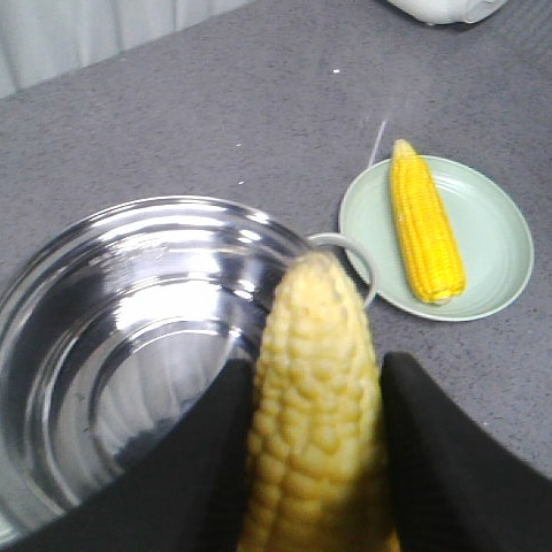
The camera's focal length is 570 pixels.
[request] A puck slides from the yellow corn cob horizontally toward the right border of the image. Will it go over the image's central vertical line?
(a) yes
(b) no
[reply] (b)
[request] Turning the image 90 degrees clockwise, in which half would the yellow corn cob land, bottom or top?
(a) bottom
(b) top
[reply] (a)
